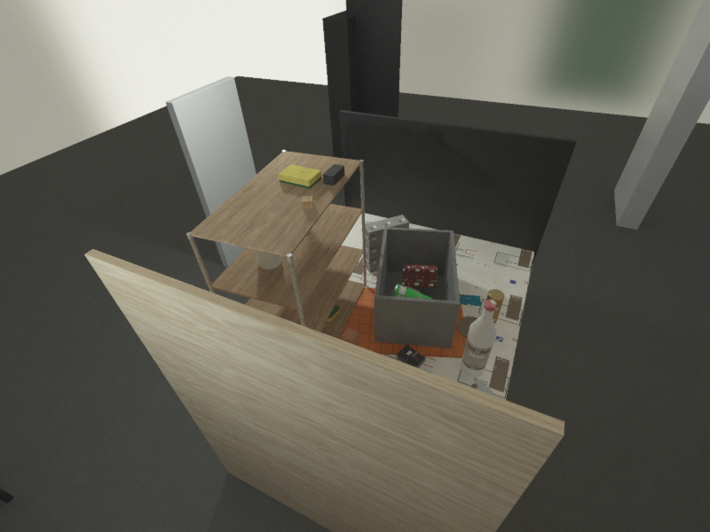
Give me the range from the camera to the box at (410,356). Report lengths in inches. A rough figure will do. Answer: 49
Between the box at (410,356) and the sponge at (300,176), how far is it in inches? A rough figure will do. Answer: 26
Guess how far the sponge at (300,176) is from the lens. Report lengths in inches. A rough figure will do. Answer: 42
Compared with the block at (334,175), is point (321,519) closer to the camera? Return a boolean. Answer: false
